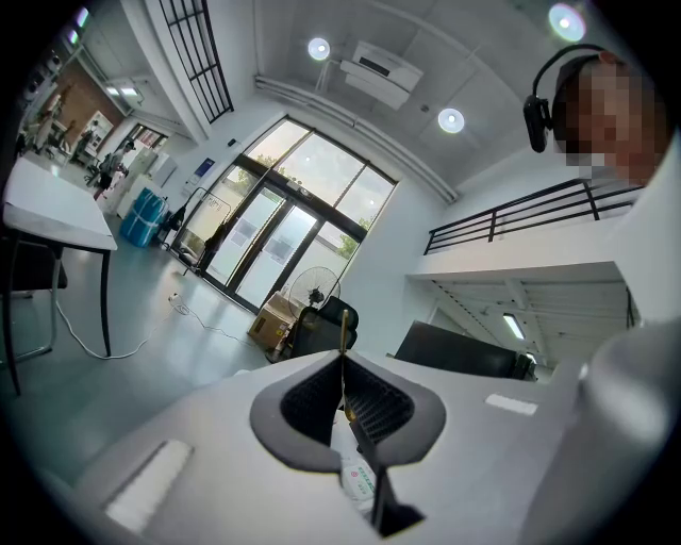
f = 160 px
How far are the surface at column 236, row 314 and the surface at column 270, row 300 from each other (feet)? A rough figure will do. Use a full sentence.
distance from the surface at column 236, row 314 to the surface at column 270, row 300 is roughly 2 ft
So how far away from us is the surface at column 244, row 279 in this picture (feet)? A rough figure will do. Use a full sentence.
The surface at column 244, row 279 is at a depth of 10 ft.
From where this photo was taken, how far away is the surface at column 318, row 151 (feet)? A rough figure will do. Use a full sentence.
Along the camera's viewing axis, the surface at column 318, row 151 is 11 ft out.
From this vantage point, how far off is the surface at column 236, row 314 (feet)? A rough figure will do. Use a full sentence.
Along the camera's viewing axis, the surface at column 236, row 314 is 8 ft out.
